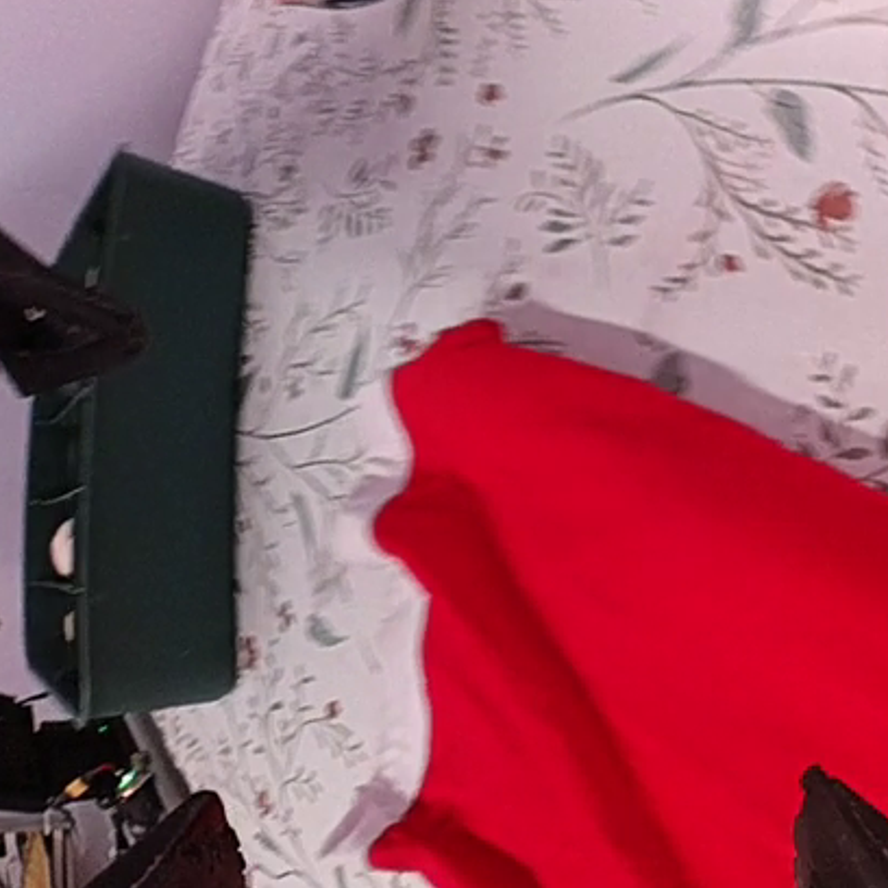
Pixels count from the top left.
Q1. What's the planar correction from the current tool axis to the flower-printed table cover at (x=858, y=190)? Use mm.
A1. It's 79 millimetres to the right and 78 millimetres up.

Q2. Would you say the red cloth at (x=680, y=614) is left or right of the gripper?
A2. Right, that's it.

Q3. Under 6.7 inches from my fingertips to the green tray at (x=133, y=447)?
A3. No.

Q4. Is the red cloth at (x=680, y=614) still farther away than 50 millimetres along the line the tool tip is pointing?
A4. Yes.

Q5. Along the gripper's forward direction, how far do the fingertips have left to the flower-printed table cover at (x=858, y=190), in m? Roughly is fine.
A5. Close to 0.10 metres.

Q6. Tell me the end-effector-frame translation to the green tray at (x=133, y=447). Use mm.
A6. The hand-frame displacement from the fingertips to the green tray at (x=133, y=447) is 178 millimetres to the left, 49 millimetres down and 233 millimetres forward.

